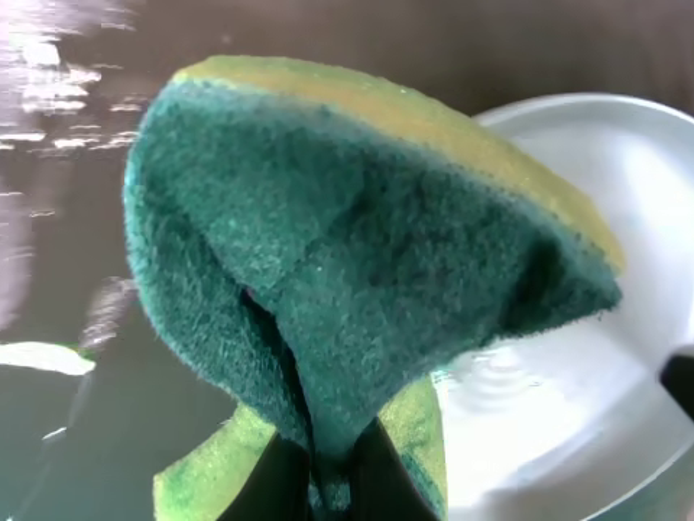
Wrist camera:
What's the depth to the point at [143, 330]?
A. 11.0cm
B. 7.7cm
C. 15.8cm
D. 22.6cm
C.
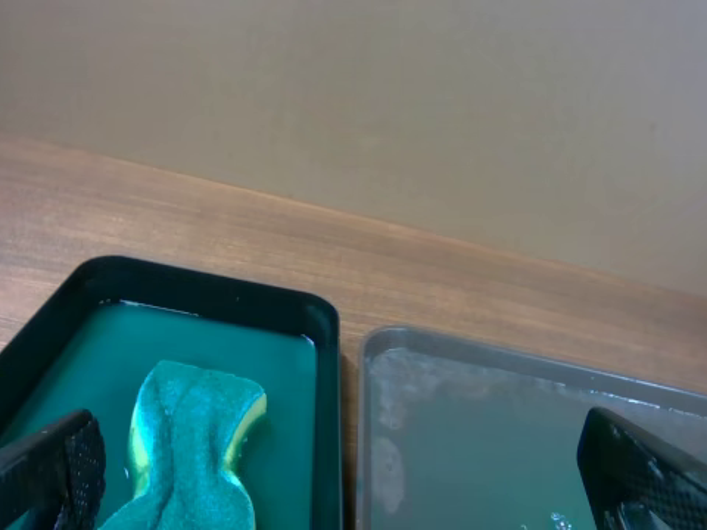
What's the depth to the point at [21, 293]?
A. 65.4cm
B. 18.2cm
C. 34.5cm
C.
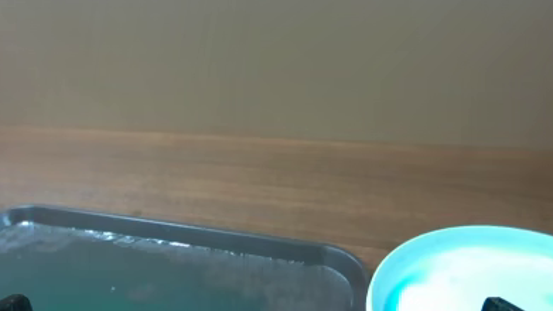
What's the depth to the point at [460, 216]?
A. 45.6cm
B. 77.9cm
A.
